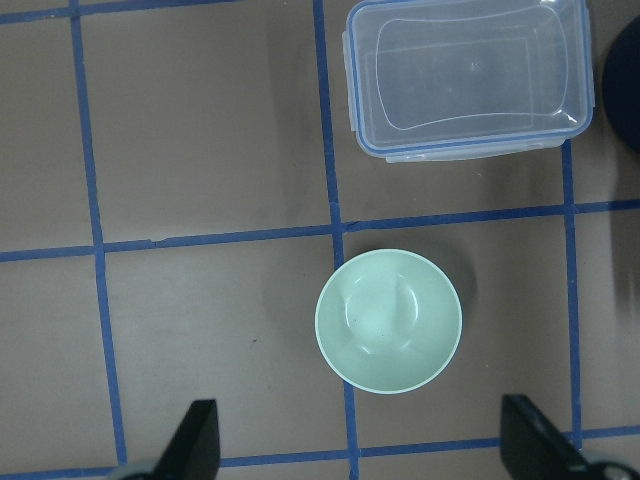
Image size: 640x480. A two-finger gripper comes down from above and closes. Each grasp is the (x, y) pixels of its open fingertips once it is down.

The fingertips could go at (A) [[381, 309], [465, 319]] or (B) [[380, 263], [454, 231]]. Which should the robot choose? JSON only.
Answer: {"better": "A", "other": "slips"}

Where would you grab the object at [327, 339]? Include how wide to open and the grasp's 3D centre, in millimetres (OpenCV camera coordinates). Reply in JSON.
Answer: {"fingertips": [[384, 314], [455, 278]], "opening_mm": 78, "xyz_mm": [92, 59, 454]}

